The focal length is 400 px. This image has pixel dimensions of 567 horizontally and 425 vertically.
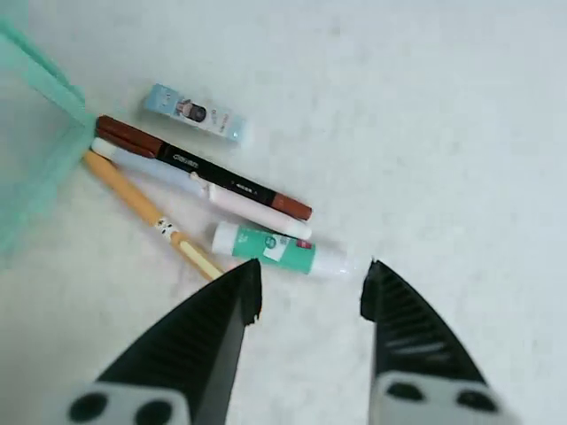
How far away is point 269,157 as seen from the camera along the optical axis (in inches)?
10.08

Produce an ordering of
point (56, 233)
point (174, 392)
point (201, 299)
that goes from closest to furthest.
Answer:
point (174, 392), point (201, 299), point (56, 233)

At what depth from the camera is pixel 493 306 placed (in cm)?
26.3

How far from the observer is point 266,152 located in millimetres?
256

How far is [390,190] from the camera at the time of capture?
0.857 ft

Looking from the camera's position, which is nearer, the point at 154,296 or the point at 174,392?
the point at 174,392

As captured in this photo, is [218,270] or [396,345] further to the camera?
[218,270]

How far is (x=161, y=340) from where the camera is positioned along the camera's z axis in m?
0.095

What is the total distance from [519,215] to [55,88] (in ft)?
0.924

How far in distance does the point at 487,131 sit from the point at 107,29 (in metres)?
0.254

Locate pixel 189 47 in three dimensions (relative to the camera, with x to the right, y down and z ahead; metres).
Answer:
(-0.066, -0.105, 0.254)

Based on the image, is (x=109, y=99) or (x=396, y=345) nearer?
(x=396, y=345)

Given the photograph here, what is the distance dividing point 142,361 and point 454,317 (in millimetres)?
224

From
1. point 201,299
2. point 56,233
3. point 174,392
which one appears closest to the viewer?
point 174,392

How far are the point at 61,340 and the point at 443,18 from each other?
31.8cm

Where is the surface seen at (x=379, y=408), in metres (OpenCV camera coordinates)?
(0.016, 0.035, 0.072)

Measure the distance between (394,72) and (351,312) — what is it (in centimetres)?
16.0

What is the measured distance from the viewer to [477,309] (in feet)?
0.860

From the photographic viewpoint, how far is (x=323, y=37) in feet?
0.859

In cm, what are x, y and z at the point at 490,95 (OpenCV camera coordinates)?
(13.2, -7.9, 26.9)

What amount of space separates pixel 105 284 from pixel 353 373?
16.3cm

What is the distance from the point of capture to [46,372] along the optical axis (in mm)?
240

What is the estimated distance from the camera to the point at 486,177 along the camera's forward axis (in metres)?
0.266
